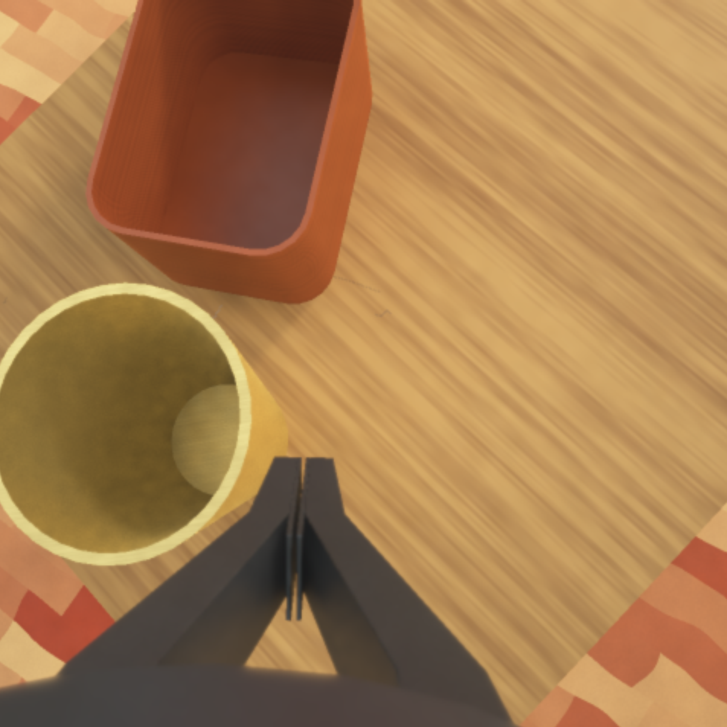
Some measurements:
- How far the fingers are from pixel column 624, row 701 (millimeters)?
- roughly 191 millimeters
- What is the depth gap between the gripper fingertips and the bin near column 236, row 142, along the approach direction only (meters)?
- 0.196 meters in the pointing direction.
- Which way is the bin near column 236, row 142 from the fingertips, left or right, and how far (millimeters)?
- 39 millimeters to the left or so.
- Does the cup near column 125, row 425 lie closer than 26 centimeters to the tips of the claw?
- yes
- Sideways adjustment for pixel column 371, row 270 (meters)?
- 0.021 meters to the right or so.
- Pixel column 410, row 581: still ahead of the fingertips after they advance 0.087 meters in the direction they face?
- yes
